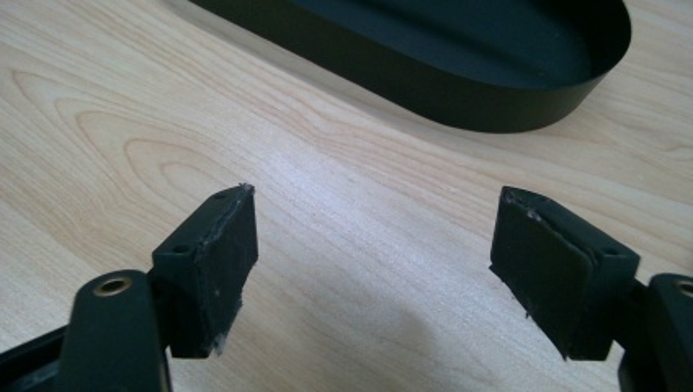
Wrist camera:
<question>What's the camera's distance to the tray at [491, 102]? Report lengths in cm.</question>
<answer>15.9 centimetres.</answer>
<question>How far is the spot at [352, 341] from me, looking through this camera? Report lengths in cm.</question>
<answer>12.1 centimetres.</answer>
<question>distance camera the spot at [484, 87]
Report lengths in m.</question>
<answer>0.153 metres.</answer>
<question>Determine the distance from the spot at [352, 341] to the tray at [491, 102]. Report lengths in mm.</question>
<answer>118 millimetres.</answer>
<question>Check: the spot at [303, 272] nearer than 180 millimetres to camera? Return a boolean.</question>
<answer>True</answer>
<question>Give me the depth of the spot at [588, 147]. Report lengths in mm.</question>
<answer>177 millimetres.</answer>
